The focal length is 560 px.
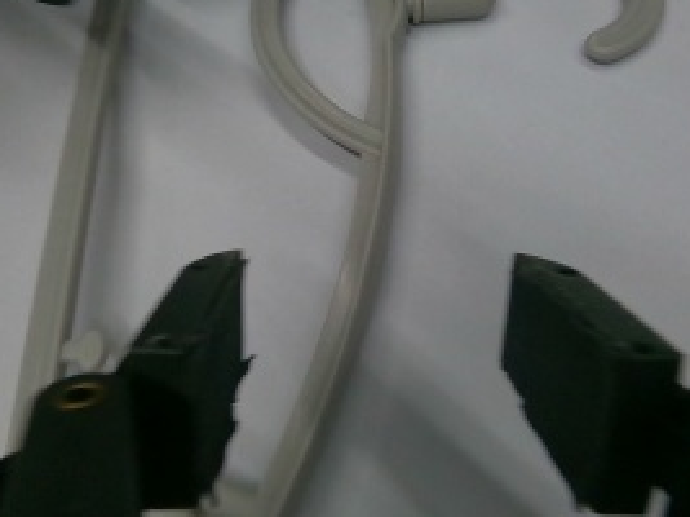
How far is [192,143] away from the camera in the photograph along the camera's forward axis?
0.177 metres

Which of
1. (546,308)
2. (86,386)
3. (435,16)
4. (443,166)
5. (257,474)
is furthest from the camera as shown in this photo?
(435,16)

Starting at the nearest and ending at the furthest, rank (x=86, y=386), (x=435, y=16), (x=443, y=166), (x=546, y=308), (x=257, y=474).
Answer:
1. (x=86, y=386)
2. (x=546, y=308)
3. (x=257, y=474)
4. (x=443, y=166)
5. (x=435, y=16)

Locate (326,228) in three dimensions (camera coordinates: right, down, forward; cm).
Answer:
(-0.5, -0.8, 16.0)

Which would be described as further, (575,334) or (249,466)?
(249,466)

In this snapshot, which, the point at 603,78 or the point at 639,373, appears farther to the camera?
the point at 603,78

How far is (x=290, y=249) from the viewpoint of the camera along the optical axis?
158 millimetres

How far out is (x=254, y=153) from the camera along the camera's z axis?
6.81 inches

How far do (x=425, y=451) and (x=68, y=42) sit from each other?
0.187 meters

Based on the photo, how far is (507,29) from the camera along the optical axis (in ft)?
0.614

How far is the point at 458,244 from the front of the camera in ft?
0.509

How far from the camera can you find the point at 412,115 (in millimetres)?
175

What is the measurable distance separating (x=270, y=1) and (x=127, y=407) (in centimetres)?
17.8

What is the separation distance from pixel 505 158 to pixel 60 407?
139 mm

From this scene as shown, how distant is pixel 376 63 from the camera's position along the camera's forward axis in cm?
18.5

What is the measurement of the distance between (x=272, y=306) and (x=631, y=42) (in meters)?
0.141

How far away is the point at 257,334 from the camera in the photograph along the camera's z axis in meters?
0.148

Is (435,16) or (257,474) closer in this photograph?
(257,474)

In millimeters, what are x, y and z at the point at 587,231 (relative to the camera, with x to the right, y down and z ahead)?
(65, -7, 155)

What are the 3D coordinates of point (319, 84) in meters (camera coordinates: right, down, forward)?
(-0.009, -0.057, 0.184)

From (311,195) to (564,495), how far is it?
0.327ft

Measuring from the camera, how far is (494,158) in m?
0.166

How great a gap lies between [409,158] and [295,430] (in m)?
0.084
